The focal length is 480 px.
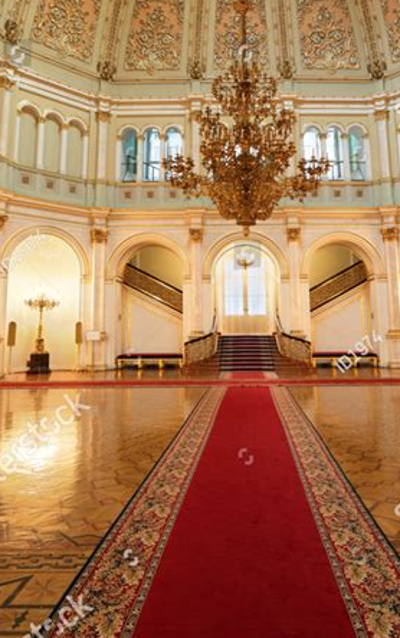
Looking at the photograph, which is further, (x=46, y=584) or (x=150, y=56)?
(x=150, y=56)

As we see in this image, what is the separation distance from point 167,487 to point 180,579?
1.37m

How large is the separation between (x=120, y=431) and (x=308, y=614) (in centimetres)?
402

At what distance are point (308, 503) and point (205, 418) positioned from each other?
3385 millimetres

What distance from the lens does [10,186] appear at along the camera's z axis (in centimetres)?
1377

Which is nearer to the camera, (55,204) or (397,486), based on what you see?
(397,486)

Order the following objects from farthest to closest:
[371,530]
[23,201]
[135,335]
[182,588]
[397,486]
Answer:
[135,335], [23,201], [397,486], [371,530], [182,588]

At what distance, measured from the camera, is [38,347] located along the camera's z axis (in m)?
14.8

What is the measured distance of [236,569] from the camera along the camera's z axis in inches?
96.2

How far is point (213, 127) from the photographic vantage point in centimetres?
815

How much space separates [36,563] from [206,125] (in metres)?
7.30

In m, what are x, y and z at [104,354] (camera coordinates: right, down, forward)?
(-2.88, 1.00, 15.27)

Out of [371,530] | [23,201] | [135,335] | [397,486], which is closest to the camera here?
[371,530]

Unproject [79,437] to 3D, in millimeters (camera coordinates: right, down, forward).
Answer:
(-1285, 1261, 5532)

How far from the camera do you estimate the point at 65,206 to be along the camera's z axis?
14.8 metres

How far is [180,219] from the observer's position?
15503 millimetres

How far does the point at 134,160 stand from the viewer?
16001 mm

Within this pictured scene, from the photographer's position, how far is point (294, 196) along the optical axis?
9201 mm

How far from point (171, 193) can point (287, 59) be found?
6028 millimetres

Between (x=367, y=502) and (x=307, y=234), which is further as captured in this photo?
(x=307, y=234)

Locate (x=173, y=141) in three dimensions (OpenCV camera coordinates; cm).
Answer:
(-87, -604, 1592)

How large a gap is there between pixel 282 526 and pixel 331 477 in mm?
1032

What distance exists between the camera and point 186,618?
205 centimetres
